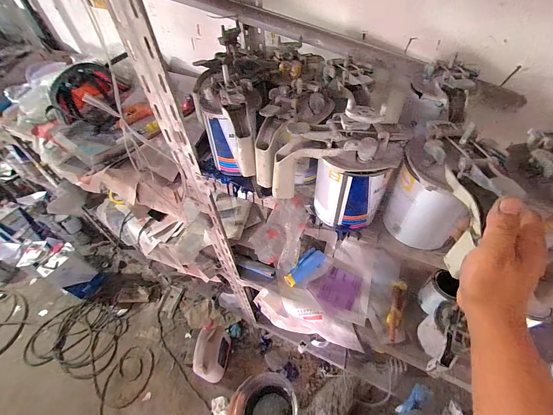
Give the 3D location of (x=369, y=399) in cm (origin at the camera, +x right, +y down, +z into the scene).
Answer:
(40.8, 84.0, 113.6)

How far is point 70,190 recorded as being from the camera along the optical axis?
1.299 metres

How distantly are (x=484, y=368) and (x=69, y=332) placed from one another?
1.883m

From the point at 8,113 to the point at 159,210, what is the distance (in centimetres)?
60.5

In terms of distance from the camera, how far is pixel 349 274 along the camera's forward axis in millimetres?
907

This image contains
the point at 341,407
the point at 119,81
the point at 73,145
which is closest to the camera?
the point at 73,145

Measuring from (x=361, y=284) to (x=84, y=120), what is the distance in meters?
1.058

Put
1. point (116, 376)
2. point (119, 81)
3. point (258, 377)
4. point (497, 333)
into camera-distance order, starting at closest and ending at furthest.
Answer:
point (497, 333) < point (258, 377) < point (119, 81) < point (116, 376)

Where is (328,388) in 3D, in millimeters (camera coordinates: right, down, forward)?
(239, 824, 1185)

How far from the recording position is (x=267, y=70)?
530mm

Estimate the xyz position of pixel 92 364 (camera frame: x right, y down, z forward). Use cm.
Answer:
(-95.6, 81.6, 135.1)

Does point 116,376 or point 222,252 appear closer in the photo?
point 222,252

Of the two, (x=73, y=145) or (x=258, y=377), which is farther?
(x=73, y=145)

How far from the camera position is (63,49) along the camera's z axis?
3.706 ft

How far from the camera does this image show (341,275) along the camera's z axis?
35.88 inches

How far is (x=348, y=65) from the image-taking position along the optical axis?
49.1 cm

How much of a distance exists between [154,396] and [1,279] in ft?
4.023

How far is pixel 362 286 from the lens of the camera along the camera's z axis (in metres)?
0.885

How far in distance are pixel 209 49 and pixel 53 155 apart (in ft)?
1.789

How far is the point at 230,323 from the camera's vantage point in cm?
147.2

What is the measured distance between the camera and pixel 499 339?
9.30 inches

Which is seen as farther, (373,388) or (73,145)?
(373,388)

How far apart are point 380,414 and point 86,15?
2023mm
